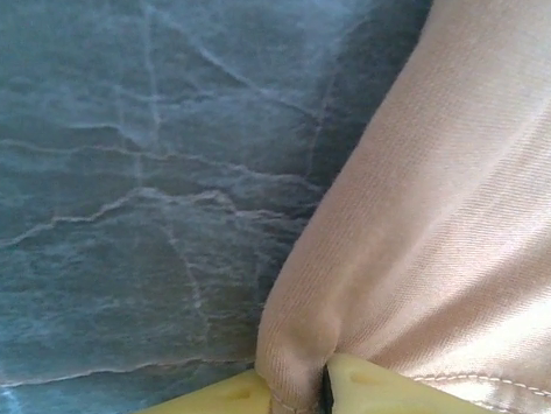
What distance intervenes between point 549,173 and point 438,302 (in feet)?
0.10

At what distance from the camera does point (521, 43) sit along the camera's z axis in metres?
0.06

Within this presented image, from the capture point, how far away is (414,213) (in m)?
0.07

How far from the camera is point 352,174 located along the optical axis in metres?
0.07

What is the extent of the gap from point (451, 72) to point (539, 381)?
0.297 ft

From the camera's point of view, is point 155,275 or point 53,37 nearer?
point 53,37

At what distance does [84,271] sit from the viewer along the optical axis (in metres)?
0.07

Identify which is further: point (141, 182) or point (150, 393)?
point (150, 393)

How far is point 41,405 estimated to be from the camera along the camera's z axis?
0.08m

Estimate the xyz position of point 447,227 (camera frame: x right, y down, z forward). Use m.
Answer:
(0.029, 0.004, 0.076)

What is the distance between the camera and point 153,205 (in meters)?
0.07

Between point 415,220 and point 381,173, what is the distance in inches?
0.44

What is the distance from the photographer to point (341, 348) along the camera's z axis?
3.19 inches

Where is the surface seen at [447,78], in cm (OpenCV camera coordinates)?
(2.3, -1.7, 6.0)

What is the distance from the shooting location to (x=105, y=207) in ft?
0.21

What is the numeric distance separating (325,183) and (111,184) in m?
0.03

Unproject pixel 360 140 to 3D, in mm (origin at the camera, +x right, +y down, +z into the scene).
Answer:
(12, -10, 65)

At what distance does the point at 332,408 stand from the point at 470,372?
0.05 metres

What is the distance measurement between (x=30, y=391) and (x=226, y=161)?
5.5cm

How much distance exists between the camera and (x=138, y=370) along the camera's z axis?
8.4cm

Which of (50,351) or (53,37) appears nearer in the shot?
(53,37)
